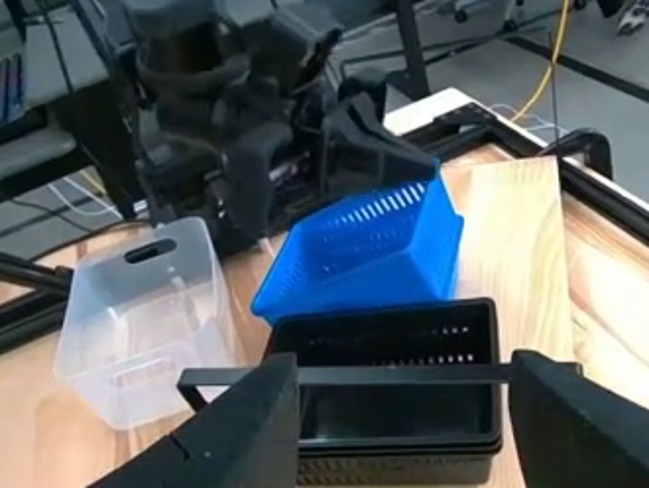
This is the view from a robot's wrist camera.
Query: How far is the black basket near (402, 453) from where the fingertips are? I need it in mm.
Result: 265 millimeters
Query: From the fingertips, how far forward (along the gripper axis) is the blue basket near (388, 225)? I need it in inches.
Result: 14.9 inches
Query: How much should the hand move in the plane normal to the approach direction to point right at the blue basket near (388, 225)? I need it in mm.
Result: right 16 millimeters / down 87 millimeters
